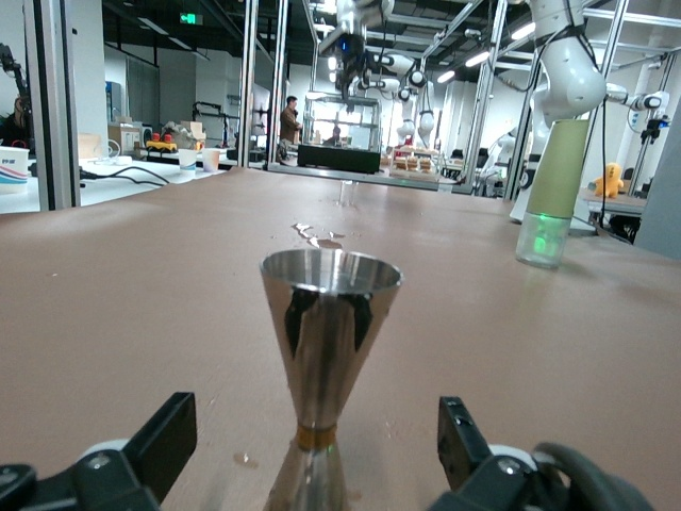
What's the distance from my viewpoint to the point at (480, 223)? Tell me briefly.
=> Roughly 107.8 cm.
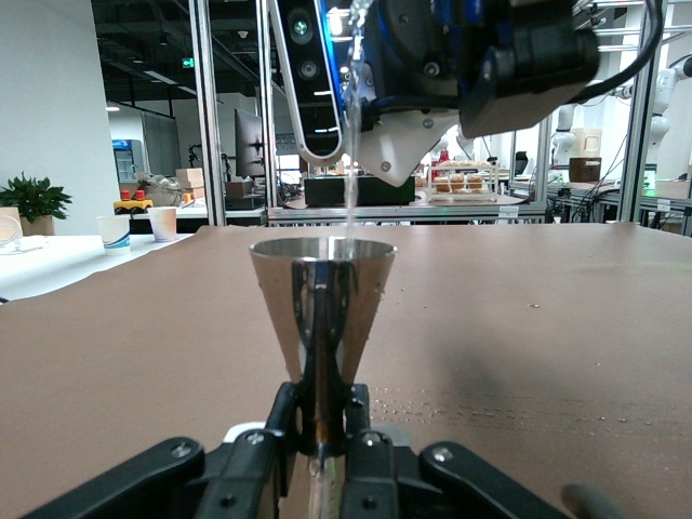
What's the distance from my viewpoint to the point at (203, 52)? Tell me briefly.
=> Roughly 110.6 cm.
